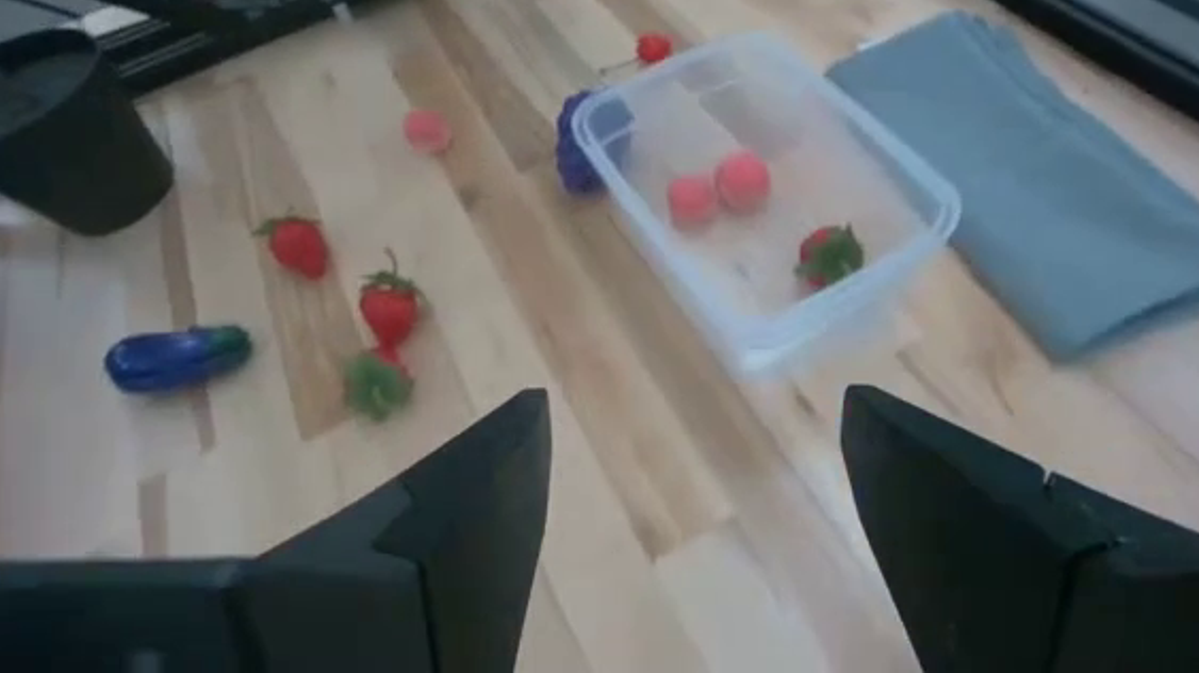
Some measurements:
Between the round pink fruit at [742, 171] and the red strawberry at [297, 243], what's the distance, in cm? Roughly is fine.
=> 27 centimetres
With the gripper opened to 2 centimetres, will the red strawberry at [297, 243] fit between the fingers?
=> No
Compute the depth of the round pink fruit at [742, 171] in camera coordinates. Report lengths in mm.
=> 401 millimetres
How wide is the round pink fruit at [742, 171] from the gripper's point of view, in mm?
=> 31 millimetres
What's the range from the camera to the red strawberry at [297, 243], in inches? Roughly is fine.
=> 17 inches
